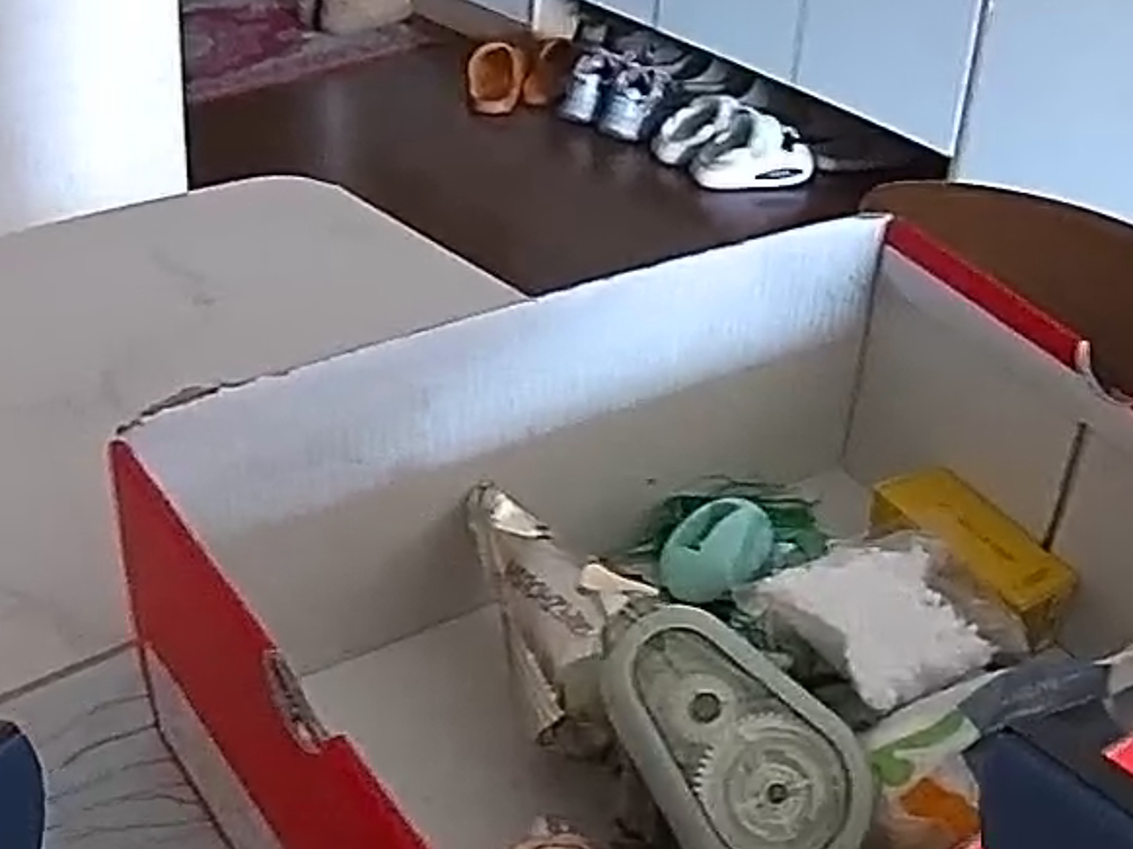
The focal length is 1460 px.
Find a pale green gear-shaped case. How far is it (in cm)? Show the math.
Location: (732, 754)
Edges: (651, 796), (810, 695)
Size in pixels = sqrt((810 - 651)**2 + (796 - 695)**2) = 188 px
True size ~ 4.7 cm
Depth = focal length * true size / size in pixels = 1460 * 4.7 / 188 = 36.5 cm
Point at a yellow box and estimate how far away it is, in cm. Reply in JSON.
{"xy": [976, 540], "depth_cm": 46.1}
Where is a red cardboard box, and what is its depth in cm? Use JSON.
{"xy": [337, 842], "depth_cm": 29.4}
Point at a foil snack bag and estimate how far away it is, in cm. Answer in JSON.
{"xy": [532, 598], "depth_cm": 41.2}
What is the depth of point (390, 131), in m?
2.637
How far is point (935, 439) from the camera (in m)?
0.494
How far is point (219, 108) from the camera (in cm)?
267.5
